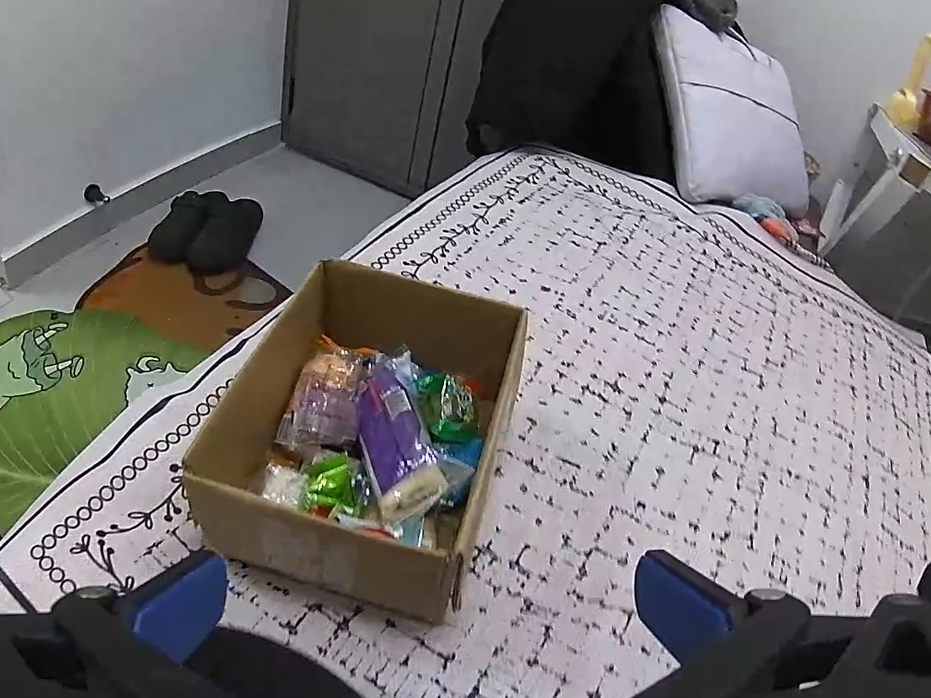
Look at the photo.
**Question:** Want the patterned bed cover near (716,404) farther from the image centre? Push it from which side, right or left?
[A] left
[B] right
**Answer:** [A]

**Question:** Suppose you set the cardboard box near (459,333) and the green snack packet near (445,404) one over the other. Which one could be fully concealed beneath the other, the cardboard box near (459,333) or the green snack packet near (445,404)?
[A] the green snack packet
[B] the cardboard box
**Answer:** [A]

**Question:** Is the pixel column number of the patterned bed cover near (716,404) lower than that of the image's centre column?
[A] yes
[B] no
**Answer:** [B]

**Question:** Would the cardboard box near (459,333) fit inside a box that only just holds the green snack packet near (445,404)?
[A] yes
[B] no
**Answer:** [B]

